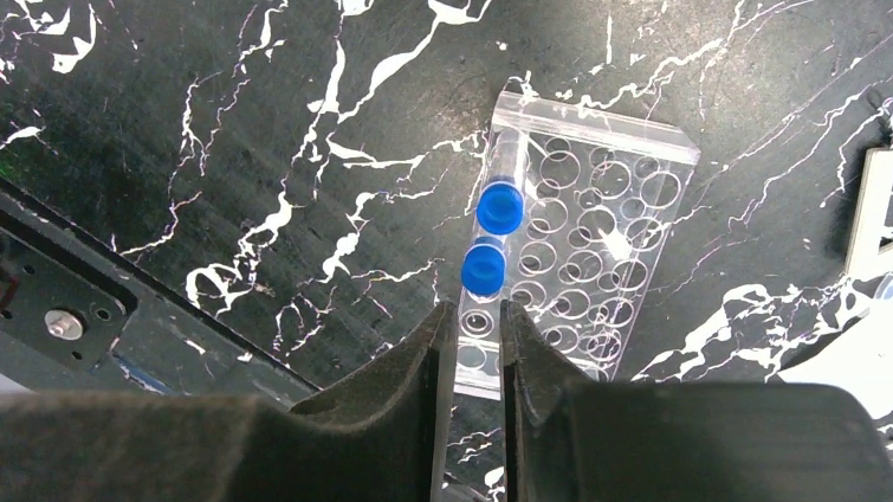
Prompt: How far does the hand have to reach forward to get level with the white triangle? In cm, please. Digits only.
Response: 5.4

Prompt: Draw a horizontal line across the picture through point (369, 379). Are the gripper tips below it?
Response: no

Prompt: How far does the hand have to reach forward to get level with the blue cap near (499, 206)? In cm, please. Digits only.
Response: 1.7

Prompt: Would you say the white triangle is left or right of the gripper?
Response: right

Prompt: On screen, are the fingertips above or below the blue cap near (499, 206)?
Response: below

